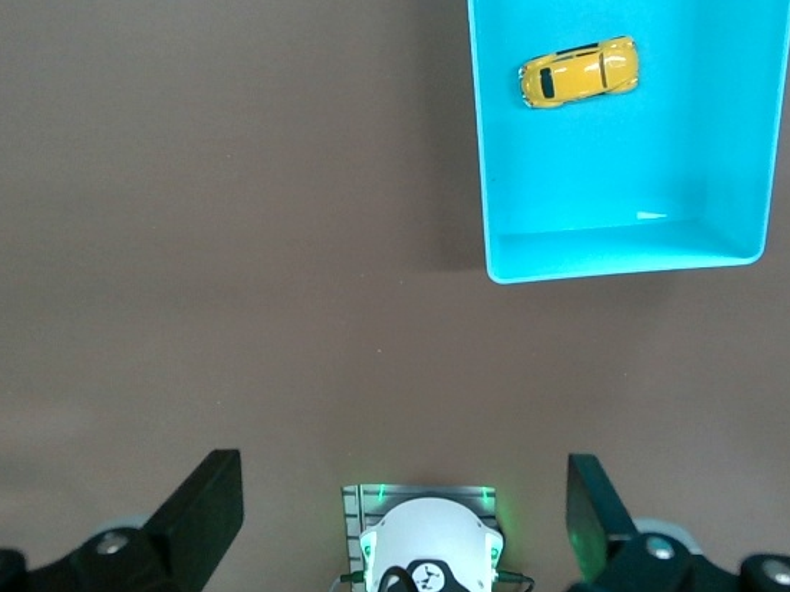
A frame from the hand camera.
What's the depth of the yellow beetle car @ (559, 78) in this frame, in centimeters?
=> Its depth is about 49.1 cm.
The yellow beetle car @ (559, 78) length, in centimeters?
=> Probably 10.5 cm.
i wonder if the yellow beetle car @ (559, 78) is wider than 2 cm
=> yes
